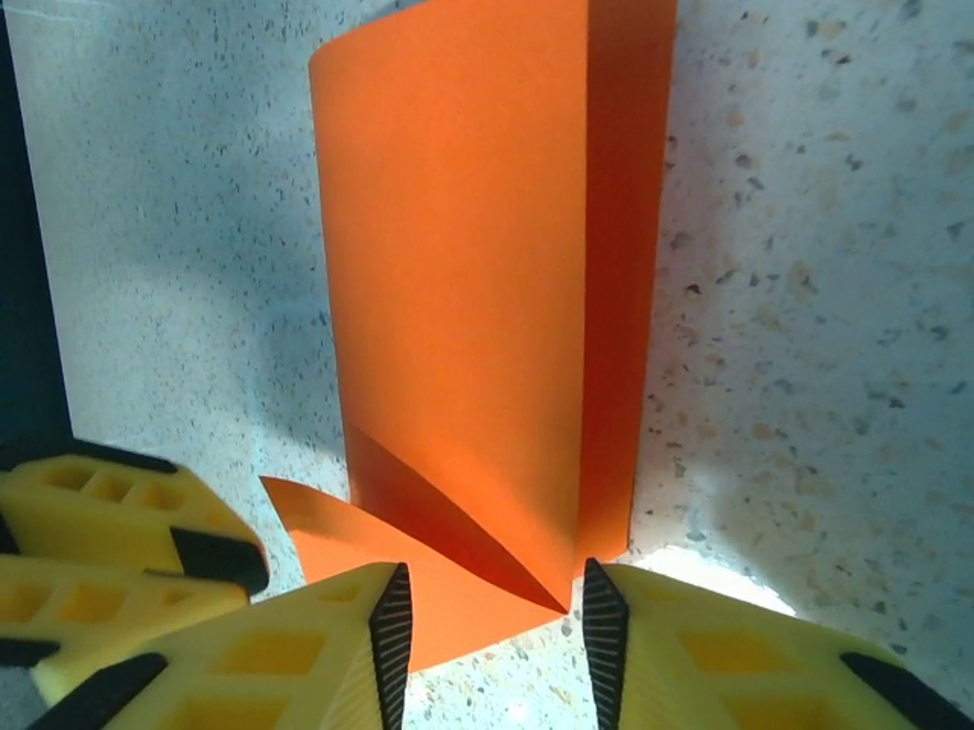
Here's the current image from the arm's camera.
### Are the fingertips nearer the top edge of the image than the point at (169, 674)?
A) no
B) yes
B) yes

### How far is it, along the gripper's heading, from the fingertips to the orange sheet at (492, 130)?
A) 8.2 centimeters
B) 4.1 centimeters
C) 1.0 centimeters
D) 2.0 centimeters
B) 4.1 centimeters

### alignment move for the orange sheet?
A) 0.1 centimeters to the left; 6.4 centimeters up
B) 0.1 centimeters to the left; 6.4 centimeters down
A) 0.1 centimeters to the left; 6.4 centimeters up

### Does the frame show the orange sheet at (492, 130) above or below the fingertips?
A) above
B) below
A) above

